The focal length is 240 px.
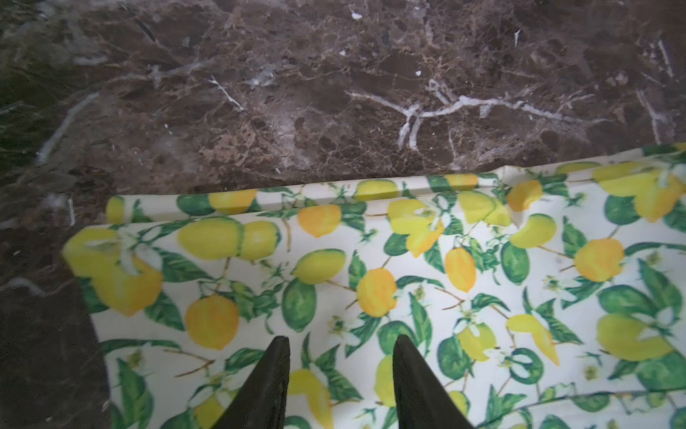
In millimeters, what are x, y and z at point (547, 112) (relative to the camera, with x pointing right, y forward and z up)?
(163, 189, 75)

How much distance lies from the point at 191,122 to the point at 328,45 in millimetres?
98

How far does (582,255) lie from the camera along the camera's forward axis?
141mm

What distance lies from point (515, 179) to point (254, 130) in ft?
0.542

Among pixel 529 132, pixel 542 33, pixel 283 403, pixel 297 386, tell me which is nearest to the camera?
pixel 283 403

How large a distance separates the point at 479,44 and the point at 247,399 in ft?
0.812

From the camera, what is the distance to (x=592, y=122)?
196mm

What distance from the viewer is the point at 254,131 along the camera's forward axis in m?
0.140

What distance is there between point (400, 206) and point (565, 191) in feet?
0.327

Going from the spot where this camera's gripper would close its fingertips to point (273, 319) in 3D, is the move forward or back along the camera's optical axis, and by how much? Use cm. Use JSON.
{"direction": "forward", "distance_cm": 2.0}

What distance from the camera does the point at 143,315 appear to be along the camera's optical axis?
0.329ft

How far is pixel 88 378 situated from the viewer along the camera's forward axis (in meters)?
0.106

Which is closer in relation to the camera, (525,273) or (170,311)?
(170,311)

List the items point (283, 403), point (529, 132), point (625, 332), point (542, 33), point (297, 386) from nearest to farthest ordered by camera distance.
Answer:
point (283, 403) < point (297, 386) < point (625, 332) < point (529, 132) < point (542, 33)

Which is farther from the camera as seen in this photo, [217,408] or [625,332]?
[625,332]

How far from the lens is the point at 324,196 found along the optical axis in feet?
0.421

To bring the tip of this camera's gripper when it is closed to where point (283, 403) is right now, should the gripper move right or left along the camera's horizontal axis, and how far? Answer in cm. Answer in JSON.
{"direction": "left", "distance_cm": 2.0}

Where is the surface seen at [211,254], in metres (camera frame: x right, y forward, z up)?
(-0.054, 0.101, -0.016)

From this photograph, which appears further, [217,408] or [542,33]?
[542,33]

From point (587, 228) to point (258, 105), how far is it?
0.204 meters

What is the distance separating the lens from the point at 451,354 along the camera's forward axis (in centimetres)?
13.1

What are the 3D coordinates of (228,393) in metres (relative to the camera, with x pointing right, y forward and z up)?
(-0.050, 0.107, -0.074)

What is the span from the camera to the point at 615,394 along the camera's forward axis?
137mm

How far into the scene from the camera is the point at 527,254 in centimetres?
14.3

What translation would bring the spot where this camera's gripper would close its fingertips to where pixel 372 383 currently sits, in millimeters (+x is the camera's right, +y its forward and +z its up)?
(17, 24, -27)

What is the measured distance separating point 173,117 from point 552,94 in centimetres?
27.2

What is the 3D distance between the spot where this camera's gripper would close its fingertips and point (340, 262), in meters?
0.038
